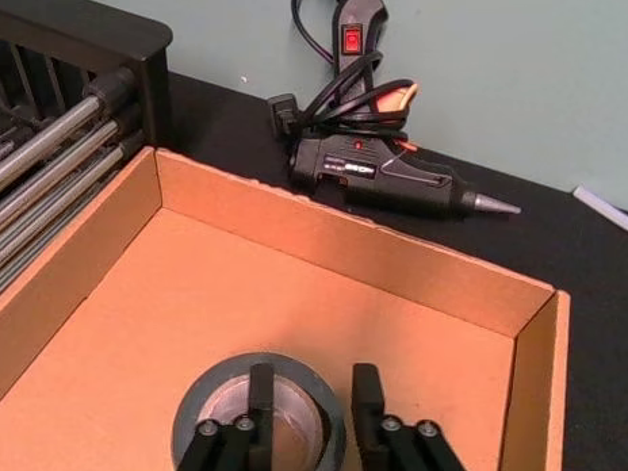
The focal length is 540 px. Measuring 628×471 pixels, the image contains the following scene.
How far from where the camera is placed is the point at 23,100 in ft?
0.973

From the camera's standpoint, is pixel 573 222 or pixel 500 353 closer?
pixel 500 353

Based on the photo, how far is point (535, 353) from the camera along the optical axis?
219 millimetres

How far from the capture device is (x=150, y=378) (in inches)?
8.65

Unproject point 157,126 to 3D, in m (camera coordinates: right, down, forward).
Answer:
(-0.075, -0.052, 0.252)

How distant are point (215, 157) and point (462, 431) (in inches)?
7.84

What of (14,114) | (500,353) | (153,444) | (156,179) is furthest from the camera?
(14,114)

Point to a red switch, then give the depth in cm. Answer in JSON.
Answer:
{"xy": [352, 39], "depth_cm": 26.9}

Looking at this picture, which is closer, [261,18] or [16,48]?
[16,48]

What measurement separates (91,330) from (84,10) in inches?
5.89

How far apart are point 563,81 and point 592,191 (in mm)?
74

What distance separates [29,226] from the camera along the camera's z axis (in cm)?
20.5

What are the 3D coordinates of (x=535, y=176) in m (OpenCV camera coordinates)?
(0.132, -0.035, 0.320)

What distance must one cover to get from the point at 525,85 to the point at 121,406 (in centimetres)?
25.0

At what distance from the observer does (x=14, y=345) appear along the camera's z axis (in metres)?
0.203

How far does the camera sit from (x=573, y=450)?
0.718 feet

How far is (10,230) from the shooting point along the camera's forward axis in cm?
19.9

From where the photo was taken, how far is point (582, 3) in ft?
0.802
